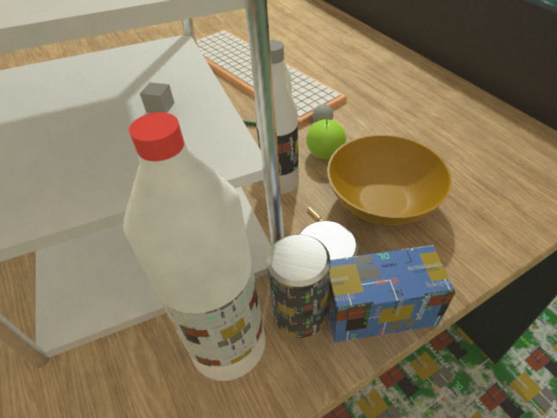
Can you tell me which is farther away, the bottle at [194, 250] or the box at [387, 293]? The box.
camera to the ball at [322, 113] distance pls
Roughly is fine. 73 cm.
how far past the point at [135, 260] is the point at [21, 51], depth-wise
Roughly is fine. 48 cm.
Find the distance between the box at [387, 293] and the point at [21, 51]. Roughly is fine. 108 cm.
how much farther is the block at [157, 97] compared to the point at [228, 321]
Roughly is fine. 11 cm.
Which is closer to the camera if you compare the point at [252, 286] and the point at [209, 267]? The point at [209, 267].
